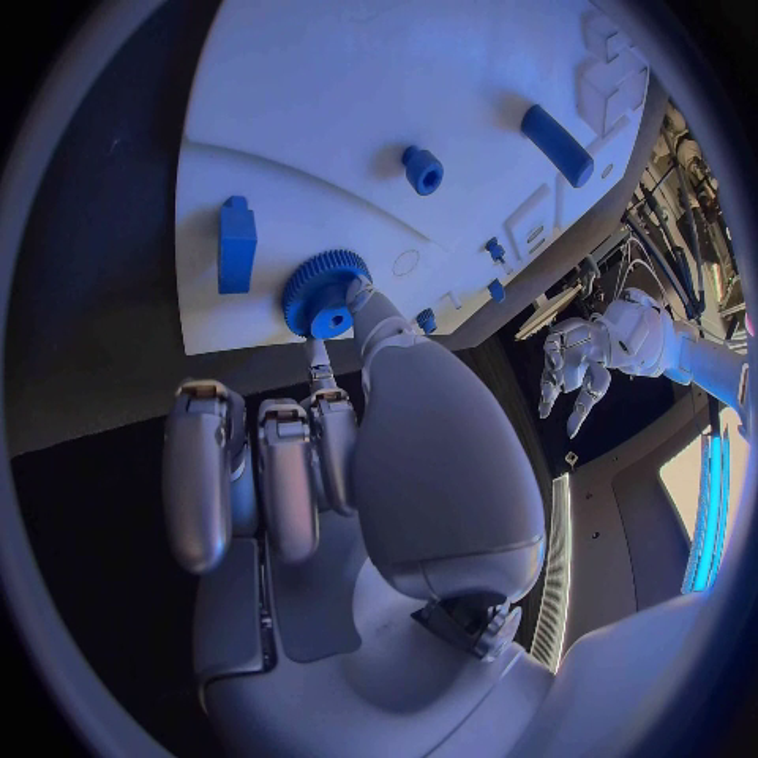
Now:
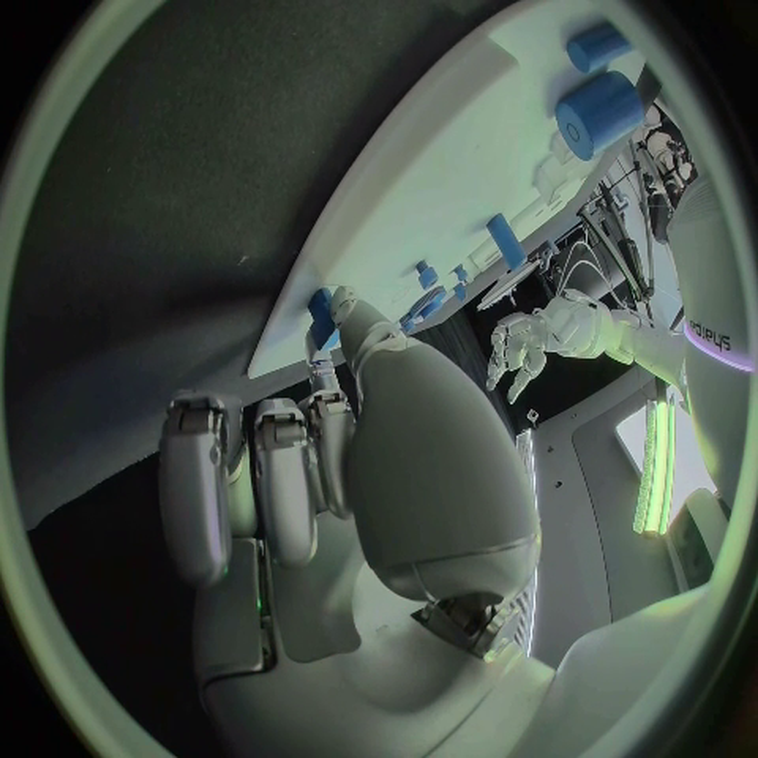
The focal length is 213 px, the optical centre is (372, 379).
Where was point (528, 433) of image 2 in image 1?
[565, 478]
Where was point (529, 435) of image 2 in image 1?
[567, 479]
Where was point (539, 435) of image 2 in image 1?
[577, 479]
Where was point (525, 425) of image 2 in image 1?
[562, 468]
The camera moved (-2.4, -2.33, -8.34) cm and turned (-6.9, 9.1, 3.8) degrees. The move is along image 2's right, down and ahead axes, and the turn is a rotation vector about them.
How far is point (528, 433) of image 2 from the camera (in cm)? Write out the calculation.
Same point in image 1: (565, 478)
Lens distortion: too large to triangulate
Estimated depth ≈ 251.3 cm
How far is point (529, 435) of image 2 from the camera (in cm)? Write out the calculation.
Same point in image 1: (567, 479)
Lens distortion: too large to triangulate
Estimated depth ≈ 248.0 cm
